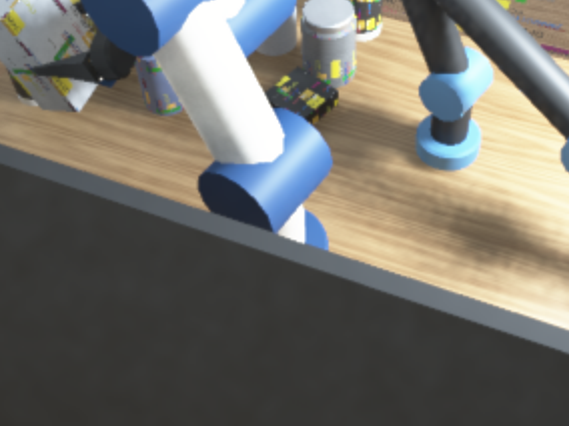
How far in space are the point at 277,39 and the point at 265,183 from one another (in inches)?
18.40

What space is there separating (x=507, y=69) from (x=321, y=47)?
0.328 metres

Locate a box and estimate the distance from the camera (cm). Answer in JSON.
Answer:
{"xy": [35, 35], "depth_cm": 101.1}

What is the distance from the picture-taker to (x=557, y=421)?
2.390 ft

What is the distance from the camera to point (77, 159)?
4.027ft

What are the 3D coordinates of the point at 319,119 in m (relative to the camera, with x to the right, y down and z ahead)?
(0.051, -0.140, 1.248)

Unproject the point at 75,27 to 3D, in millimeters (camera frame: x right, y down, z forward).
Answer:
(-263, -235, 1062)

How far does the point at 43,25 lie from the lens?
3.343 feet

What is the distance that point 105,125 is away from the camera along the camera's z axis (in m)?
1.265

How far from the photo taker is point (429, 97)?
1.095m

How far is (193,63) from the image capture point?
842 mm

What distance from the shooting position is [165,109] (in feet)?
4.102

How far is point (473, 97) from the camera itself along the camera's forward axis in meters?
1.080
